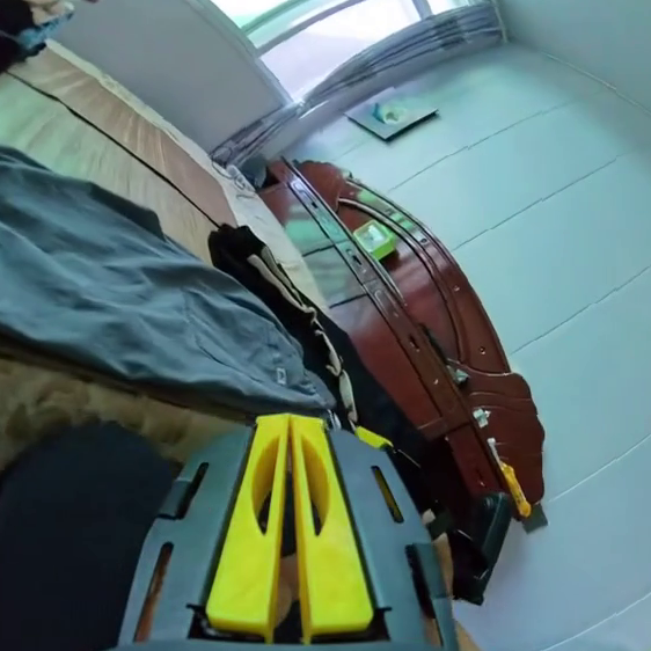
Q: Determine whether the point at (553, 448) is positioned farther from the camera than the point at (490, 185). True or false?
A: false
Q: Tell me by how much the point at (358, 236) is farther from the camera than the point at (545, 524). Tell me briefly.
A: Something like 801 mm.
Q: Range to the point at (287, 348)? Answer in a sentence.
A: The point at (287, 348) sits about 648 mm away.
Q: Work out how far the point at (195, 351) is from the camera's viewpoint. Tell me briefly.
A: Looks like 416 mm.
Q: What's the z-distance of the point at (443, 217) from the camera? Tell me briefly.
A: 1861 mm.
Q: Quick check: how far is the point at (358, 236) from the point at (443, 217)? Tell me briefly.
A: Roughly 515 mm in a straight line.
Q: Estimate the true distance between the point at (287, 348) and the point at (490, 185). Tell me briefly.
A: About 1819 mm.
